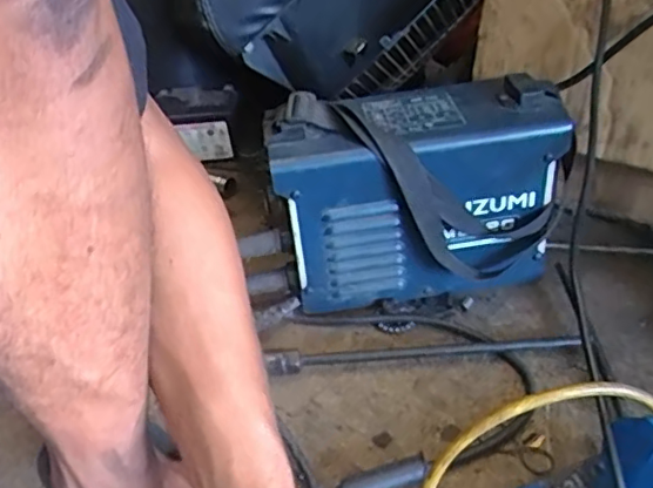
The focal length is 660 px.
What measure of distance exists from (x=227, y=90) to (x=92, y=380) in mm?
693

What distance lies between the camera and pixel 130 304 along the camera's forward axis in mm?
258

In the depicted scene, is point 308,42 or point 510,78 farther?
point 308,42

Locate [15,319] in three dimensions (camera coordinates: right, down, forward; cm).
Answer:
(-10.6, 2.6, 22.4)

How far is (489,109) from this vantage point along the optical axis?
583 millimetres

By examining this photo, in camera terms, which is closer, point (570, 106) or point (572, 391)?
point (572, 391)

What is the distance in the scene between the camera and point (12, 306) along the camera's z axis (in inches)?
8.56

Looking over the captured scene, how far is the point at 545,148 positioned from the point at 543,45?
14.9 centimetres

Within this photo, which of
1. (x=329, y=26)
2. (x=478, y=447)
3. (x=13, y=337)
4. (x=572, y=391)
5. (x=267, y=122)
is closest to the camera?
(x=13, y=337)

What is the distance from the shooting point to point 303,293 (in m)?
0.636

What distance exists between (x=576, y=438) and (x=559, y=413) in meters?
0.031

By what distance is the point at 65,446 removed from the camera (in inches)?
12.86

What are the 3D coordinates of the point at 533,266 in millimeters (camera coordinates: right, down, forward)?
(202, 22, 639)

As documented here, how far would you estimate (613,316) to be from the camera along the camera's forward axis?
629 mm

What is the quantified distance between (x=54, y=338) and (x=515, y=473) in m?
0.371

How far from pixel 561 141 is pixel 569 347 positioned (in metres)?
0.178

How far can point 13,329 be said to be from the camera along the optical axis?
22.6cm

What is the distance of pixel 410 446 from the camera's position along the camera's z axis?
0.516m

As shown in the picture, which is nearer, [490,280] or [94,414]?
[94,414]

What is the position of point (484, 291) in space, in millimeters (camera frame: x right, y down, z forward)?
(155, 47, 643)

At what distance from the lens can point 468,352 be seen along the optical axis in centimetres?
58.5

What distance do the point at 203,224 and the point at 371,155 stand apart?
24.0cm

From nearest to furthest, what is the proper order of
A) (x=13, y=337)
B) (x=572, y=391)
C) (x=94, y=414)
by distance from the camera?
(x=13, y=337) → (x=94, y=414) → (x=572, y=391)
